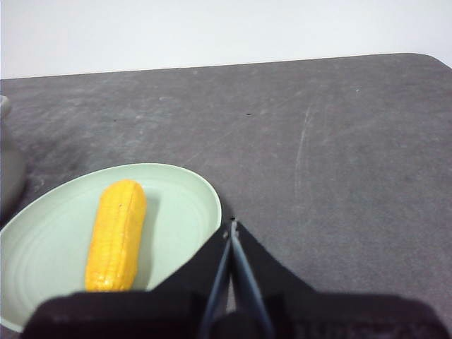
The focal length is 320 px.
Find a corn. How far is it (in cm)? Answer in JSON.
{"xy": [111, 266], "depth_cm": 23.1}
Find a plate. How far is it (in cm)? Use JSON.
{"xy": [46, 239], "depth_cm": 30.3}
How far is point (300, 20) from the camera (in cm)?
69.4
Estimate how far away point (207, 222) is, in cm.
29.6
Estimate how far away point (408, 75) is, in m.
0.594
